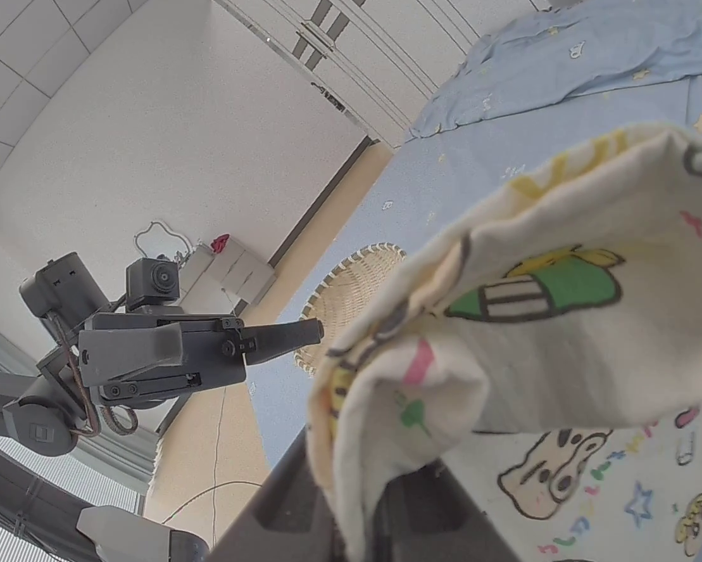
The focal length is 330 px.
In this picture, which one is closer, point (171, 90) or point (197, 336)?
point (197, 336)

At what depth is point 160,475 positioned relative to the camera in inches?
99.92

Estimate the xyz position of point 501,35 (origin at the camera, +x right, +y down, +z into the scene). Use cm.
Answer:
(46.3, -72.8, 77.2)

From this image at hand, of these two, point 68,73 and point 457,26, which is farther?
point 68,73

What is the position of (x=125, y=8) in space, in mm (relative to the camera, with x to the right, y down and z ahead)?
(-2313, -2658, 2180)

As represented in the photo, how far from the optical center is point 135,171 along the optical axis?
111.35 inches

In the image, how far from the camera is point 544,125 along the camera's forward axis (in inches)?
21.32

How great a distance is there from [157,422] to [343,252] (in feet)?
11.322

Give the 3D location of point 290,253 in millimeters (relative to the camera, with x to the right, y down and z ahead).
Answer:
(-665, -293, 3574)

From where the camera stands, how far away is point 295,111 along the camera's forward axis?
3.246 meters

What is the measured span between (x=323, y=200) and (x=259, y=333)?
3.549m

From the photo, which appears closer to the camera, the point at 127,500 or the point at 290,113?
the point at 127,500

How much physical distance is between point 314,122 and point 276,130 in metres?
0.429

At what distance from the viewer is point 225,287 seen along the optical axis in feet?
10.118

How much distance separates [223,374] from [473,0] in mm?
1378

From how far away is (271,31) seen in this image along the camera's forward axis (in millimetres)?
1762

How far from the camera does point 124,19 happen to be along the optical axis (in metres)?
2.319

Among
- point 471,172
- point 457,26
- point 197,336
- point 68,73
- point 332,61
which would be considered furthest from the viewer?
point 68,73

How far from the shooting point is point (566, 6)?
687 mm

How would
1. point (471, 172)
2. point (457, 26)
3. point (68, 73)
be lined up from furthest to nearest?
1. point (68, 73)
2. point (457, 26)
3. point (471, 172)

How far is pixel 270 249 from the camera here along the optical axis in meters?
3.539

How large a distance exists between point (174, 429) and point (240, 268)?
1.825 m

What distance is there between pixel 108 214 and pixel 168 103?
1295mm
